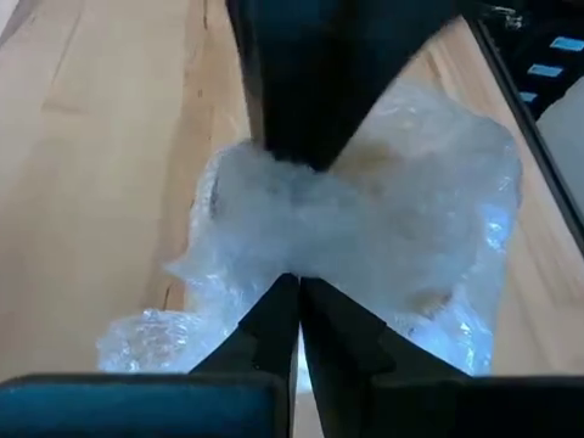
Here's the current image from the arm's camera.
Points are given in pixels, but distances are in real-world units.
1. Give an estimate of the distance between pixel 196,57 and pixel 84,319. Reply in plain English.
Estimated: 8.8 inches.
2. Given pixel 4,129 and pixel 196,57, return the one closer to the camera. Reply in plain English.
Pixel 4,129 is closer to the camera.
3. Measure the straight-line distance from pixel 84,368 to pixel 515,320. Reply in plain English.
They're about 10.0 inches apart.
